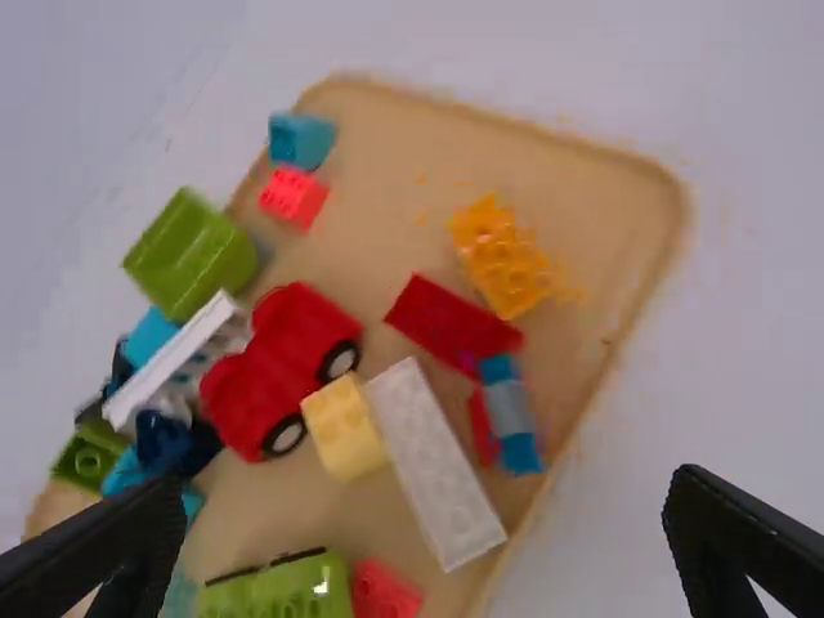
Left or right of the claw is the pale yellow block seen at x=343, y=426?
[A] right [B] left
[B]
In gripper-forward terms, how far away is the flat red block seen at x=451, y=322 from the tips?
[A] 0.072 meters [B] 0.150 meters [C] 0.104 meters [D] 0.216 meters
[B]
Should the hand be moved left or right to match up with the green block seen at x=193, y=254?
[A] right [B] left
[B]
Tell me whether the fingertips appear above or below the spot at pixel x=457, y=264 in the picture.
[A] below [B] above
[A]
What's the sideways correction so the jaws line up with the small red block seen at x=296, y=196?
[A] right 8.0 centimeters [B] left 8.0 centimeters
[B]
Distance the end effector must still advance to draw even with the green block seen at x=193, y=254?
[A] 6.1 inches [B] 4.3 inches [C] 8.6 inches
[C]
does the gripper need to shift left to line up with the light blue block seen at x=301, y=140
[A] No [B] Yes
[B]
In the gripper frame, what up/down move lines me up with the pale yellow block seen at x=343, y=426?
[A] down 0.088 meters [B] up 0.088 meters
[A]
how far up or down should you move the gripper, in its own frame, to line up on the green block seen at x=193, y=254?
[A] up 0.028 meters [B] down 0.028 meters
[B]
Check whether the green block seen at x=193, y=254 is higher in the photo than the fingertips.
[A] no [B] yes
[B]
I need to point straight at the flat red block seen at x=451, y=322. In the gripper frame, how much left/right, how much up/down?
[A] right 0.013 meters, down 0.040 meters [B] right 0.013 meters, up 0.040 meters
[A]
